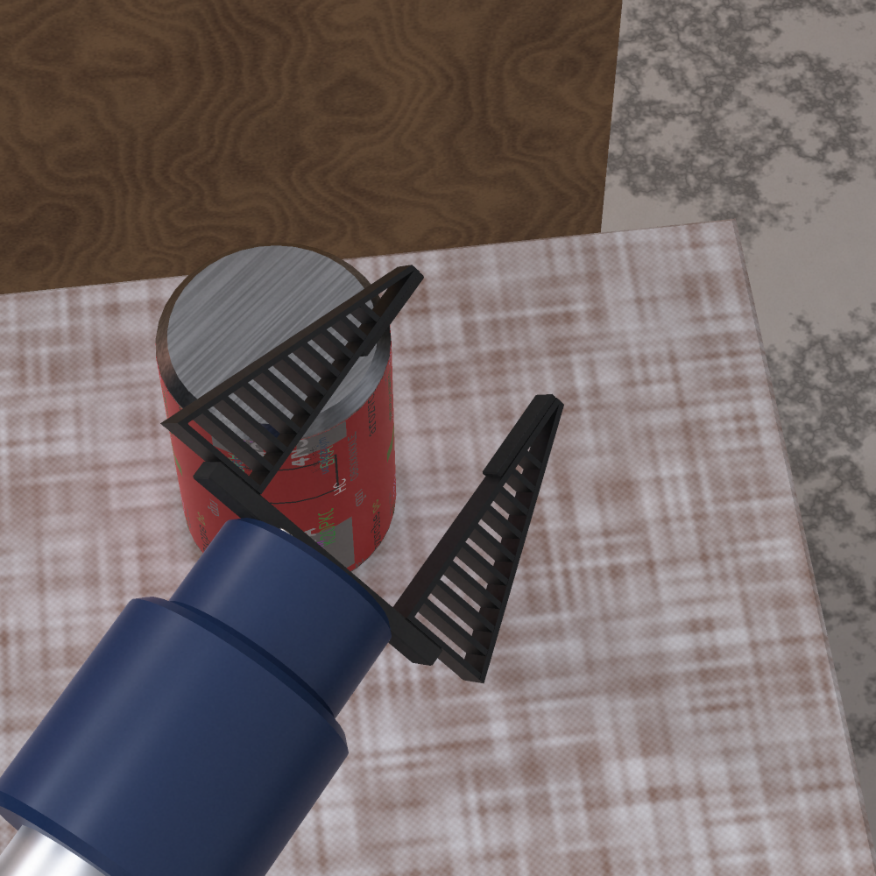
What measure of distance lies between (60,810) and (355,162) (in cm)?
72.6

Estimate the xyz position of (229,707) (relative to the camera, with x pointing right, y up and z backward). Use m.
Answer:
(-0.054, -0.070, -0.669)

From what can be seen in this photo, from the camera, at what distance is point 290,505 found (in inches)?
32.67

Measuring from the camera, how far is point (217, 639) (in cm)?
67.4

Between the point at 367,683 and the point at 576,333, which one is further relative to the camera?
the point at 576,333

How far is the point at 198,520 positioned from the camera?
2.844 feet

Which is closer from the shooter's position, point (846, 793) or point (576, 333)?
point (846, 793)

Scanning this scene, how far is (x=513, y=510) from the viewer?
74.5 centimetres

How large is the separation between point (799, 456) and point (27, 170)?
0.56m

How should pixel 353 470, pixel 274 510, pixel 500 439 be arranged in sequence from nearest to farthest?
pixel 274 510 < pixel 353 470 < pixel 500 439

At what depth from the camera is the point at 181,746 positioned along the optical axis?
26.15 inches

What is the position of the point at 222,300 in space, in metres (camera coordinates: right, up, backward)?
(-0.068, 0.043, -0.815)

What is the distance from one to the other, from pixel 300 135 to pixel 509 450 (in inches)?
23.75

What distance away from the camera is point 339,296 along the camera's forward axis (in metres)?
0.82

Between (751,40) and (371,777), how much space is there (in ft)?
3.42

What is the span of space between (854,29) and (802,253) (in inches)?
7.63

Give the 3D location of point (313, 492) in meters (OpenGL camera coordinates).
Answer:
(-0.040, -0.017, -0.826)

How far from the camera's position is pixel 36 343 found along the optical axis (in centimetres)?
93.7

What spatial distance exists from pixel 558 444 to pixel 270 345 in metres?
0.15

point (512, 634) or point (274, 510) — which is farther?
point (512, 634)

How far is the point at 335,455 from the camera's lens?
81.3 cm

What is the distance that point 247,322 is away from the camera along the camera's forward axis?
0.81 m

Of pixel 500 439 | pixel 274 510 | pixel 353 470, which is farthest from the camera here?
pixel 500 439
